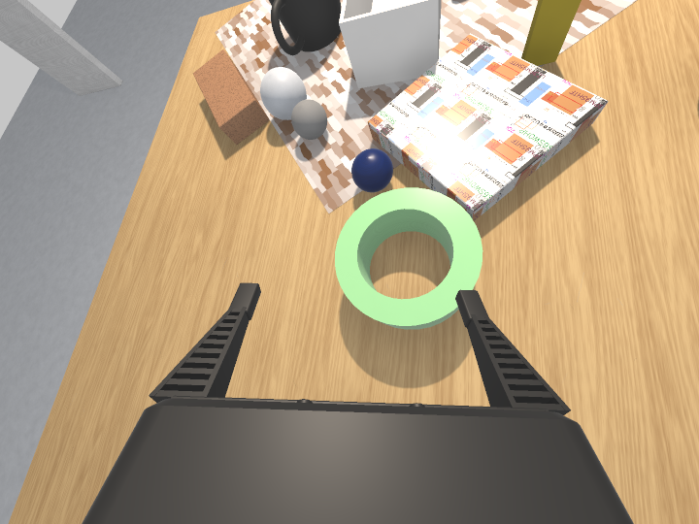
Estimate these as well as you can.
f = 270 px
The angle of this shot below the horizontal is 66°.
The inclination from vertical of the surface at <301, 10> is 4°.
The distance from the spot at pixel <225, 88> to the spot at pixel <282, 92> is 11cm.
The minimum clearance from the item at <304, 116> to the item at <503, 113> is 6cm.
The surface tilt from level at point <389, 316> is 0°.
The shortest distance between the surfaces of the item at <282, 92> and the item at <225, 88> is 1cm.
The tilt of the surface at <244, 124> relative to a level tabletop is 90°.
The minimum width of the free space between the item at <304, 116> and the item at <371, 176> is 7cm.
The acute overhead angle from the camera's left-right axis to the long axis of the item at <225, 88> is 60°.
